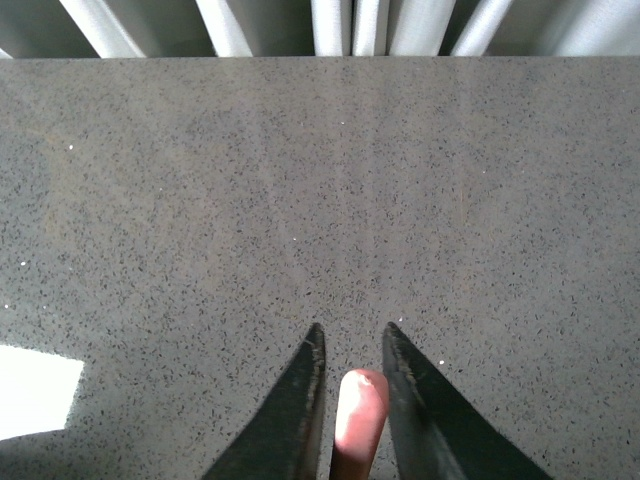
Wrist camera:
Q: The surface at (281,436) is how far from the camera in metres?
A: 0.063 m.
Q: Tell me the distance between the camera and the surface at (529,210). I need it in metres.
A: 0.297 m.
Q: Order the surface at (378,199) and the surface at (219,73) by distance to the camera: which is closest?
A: The surface at (378,199).
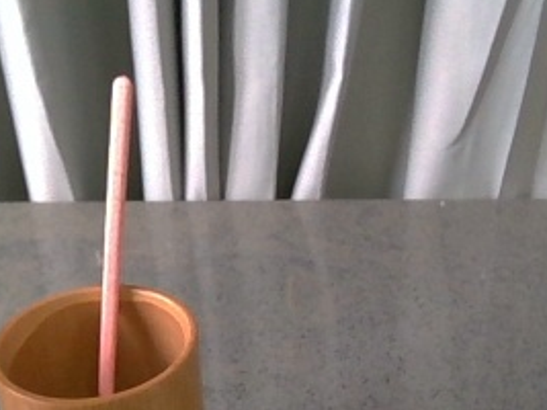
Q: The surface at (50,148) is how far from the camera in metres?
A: 0.695 m.
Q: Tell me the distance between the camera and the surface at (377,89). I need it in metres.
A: 0.698 m.
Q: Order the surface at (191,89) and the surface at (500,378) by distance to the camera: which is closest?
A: The surface at (500,378).
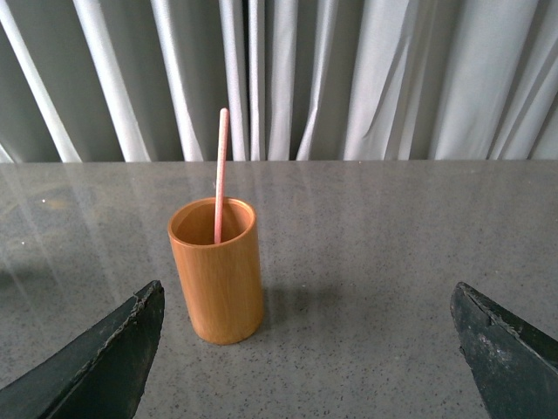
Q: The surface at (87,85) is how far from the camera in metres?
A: 0.668 m.
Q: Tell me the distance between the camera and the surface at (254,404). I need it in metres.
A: 0.304 m.
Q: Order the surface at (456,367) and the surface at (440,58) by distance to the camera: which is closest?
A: The surface at (456,367).
